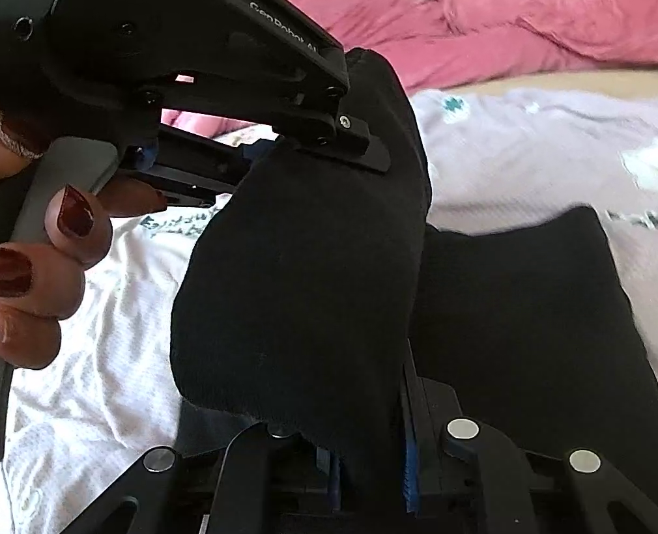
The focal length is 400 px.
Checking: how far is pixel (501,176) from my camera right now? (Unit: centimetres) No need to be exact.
~37 centimetres
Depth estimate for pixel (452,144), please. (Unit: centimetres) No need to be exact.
~47 centimetres
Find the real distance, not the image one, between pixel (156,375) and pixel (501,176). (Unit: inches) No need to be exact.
~14 inches
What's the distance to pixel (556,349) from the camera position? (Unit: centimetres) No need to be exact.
~17 centimetres
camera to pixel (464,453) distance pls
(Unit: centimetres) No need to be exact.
~7 centimetres
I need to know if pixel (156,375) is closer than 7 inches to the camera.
no
